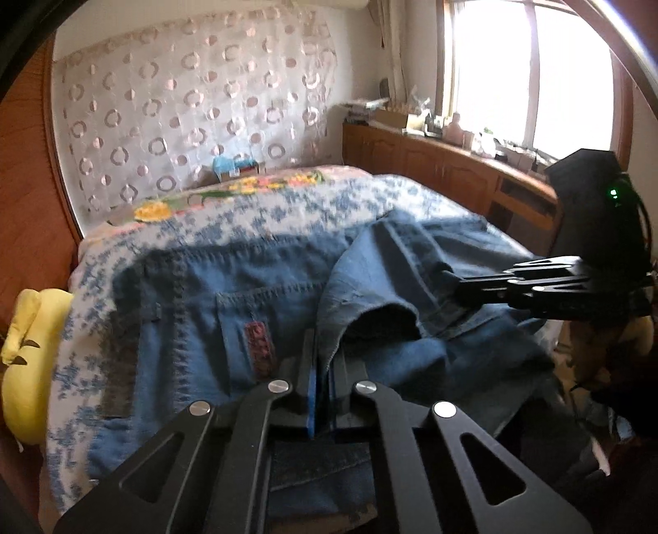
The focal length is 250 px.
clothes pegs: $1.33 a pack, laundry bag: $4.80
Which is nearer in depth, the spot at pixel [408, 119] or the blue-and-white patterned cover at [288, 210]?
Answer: blue-and-white patterned cover at [288, 210]
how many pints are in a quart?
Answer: two pints
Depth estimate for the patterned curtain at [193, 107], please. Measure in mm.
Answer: 1356
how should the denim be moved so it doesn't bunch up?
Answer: grip an edge and lift slowly
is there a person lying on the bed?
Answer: no, there's nobody lying on it.
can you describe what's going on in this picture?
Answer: a black gripper is holding up some blue denim over a bed with a floral cover, and another gripper is reaching in from the right. behind it there's a pale curtain with circles on it, a wooden cabinet and a bright window. a yellow plush-looking thing sits off to the left.
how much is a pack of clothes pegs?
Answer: $1.33
